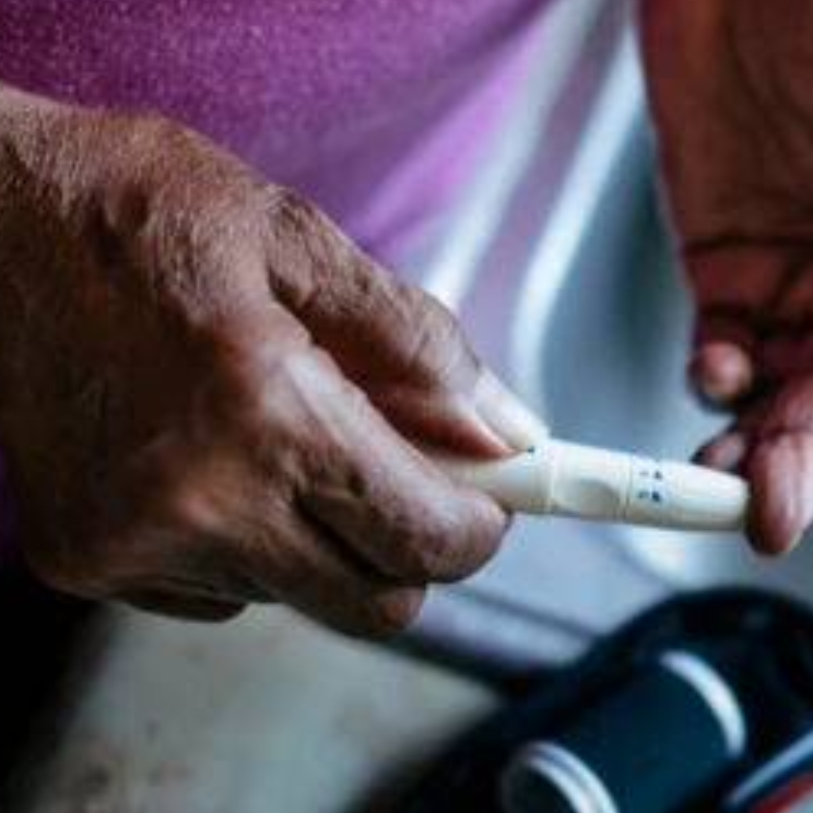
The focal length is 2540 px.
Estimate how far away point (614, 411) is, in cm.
82.4
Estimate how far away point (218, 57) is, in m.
0.604
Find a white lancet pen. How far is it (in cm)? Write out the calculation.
Position in the image: (608, 486)
Edges: (434, 460), (749, 503)
Size in pixels = √((749 − 434)² + (503 − 460)²) = 318 px
Physical size ≈ 7.2 cm
Depth = focal length × physical size / size in pixels = 2540 × 7.2 / 318 = 57.5 cm
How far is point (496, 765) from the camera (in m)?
0.625
